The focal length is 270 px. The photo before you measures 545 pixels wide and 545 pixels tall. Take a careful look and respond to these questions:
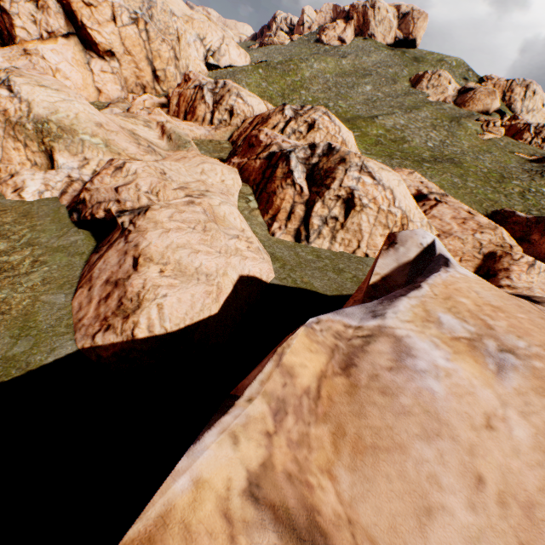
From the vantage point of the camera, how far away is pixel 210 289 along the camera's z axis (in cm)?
1205

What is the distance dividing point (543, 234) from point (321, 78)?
68.7 meters

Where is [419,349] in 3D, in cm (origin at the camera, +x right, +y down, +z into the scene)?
(243, 127, 450)

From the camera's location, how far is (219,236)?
1480 centimetres

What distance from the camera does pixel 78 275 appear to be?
13.4 metres

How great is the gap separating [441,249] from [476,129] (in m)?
67.4

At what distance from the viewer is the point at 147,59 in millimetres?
49625

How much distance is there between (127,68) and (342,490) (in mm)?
65143

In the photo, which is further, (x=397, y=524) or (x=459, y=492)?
(x=459, y=492)

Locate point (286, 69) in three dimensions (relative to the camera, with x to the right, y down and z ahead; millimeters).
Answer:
(3600, -52032, 69812)

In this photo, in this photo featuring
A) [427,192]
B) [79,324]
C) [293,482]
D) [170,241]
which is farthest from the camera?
[427,192]

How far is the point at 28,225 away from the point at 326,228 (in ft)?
59.9

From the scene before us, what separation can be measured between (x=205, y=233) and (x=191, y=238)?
1.01 m

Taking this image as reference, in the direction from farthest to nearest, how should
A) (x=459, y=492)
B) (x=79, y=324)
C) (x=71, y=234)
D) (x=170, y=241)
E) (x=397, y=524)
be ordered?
1. (x=71, y=234)
2. (x=170, y=241)
3. (x=79, y=324)
4. (x=459, y=492)
5. (x=397, y=524)

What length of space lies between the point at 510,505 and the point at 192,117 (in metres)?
48.8

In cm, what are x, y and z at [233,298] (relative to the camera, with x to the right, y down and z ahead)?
(-182, 122, 1279)

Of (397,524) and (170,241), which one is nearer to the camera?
(397,524)

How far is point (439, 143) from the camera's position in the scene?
51438mm

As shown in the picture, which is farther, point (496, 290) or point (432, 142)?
point (432, 142)

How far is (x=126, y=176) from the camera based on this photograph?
16047mm

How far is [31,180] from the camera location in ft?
59.7

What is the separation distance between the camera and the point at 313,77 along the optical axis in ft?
231

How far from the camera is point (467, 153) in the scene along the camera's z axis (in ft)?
157
